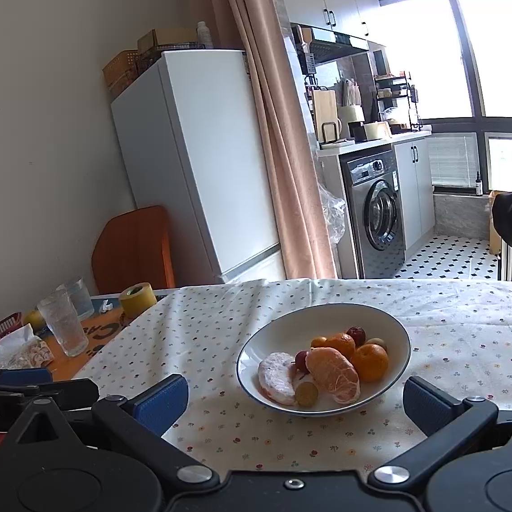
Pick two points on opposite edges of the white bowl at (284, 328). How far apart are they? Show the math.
Real size ~ 20.4 cm
Edge pixels: (239, 382), (411, 339)
Size in pixels = sqrt((411 - 239)**2 + (382 - 339)**2) = 177 px
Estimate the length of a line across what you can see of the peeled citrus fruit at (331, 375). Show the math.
Real size ~ 4.5 cm
Edge pixels: (316, 386), (350, 363)
Size in pixels = sqrt((350 - 316)**2 + (386 - 363)**2) = 41 px
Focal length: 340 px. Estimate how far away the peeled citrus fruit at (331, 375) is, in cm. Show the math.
Distance from the camera = focal length * real size / size in pixels = 340 * 4.5 / 41 = 37.3 cm
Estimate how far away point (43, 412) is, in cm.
6.9
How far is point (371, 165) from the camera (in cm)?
184.0
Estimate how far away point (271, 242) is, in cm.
139.7
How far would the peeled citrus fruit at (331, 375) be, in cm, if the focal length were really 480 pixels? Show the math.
Distance from the camera = focal length * real size / size in pixels = 480 * 4.5 / 41 = 52.7 cm
